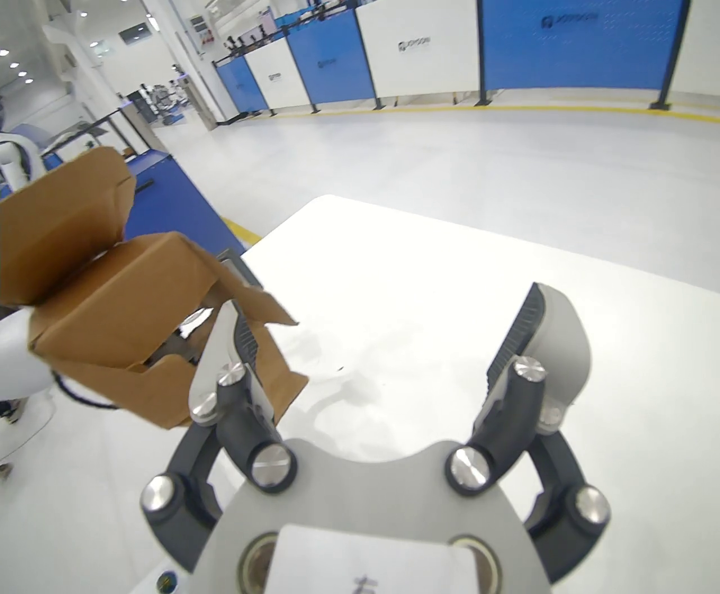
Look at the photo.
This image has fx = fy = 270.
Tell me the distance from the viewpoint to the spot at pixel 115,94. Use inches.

165.3 in

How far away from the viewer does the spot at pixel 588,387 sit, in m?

0.330 m

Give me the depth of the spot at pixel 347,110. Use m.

4.090 m

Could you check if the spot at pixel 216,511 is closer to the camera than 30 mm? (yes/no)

no

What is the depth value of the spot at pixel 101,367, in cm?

11.4 cm

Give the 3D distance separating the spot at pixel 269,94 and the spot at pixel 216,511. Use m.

6.209 m

